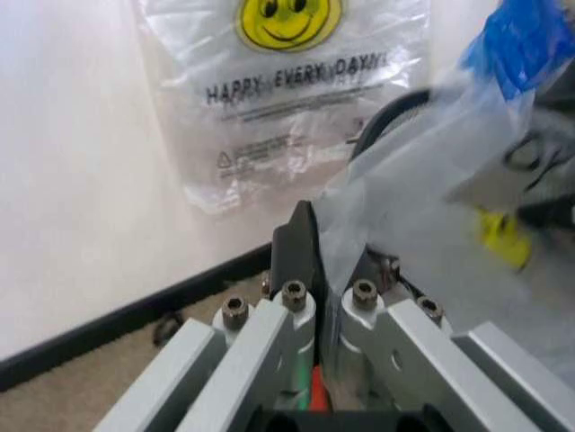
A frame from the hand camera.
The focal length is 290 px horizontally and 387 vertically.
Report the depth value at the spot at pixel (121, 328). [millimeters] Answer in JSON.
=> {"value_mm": 521}
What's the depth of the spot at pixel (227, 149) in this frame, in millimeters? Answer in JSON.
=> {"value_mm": 372}
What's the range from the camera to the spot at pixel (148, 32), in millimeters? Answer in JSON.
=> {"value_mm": 300}
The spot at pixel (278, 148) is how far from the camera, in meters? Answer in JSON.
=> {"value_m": 0.39}
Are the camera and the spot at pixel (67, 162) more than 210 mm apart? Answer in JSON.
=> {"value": true}
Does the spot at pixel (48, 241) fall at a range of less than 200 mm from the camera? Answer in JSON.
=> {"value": false}
